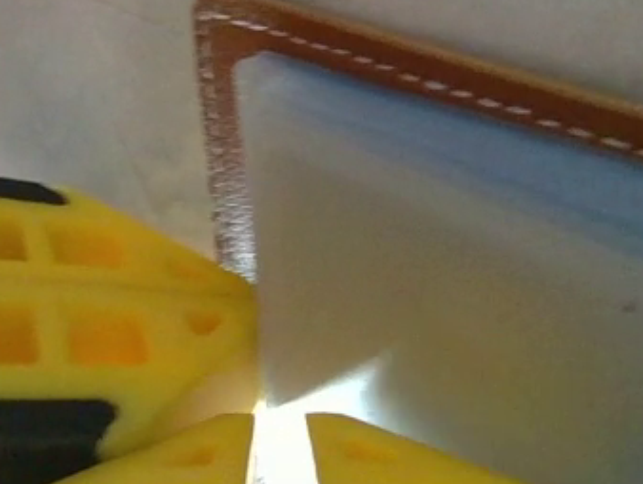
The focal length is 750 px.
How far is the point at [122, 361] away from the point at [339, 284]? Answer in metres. 0.030 metres
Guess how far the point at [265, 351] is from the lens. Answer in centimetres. 10.6 centimetres
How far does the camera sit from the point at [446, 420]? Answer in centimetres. 8.4 centimetres
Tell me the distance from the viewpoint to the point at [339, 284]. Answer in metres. 0.087 metres
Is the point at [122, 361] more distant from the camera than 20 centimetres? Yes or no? no
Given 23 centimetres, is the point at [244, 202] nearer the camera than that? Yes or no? yes
